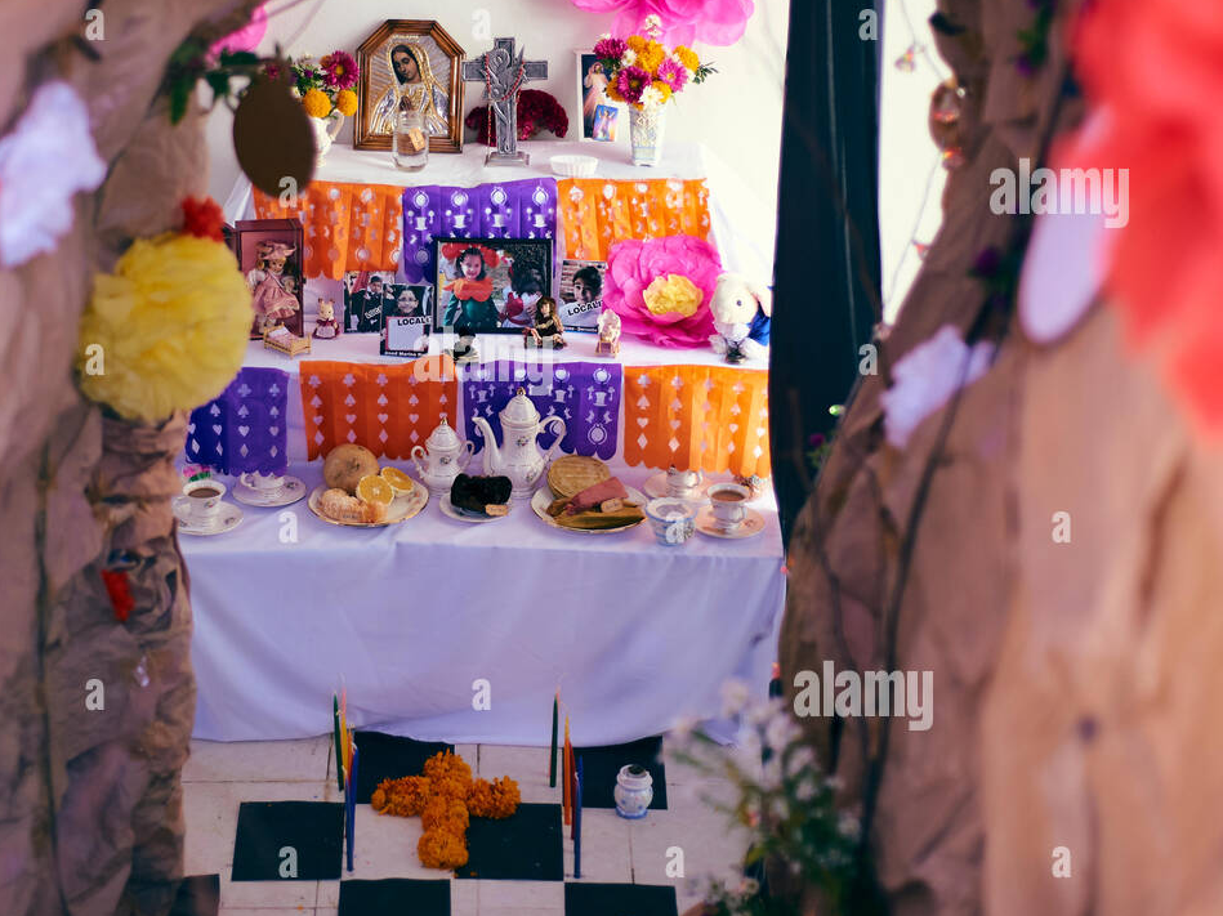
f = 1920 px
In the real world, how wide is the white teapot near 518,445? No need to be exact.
0.2 m.
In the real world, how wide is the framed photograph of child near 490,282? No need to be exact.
0.3 m.
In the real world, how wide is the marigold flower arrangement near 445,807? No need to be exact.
0.3 m.
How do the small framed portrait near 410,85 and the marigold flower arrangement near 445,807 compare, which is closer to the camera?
The marigold flower arrangement.
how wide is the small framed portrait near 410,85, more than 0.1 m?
Yes.
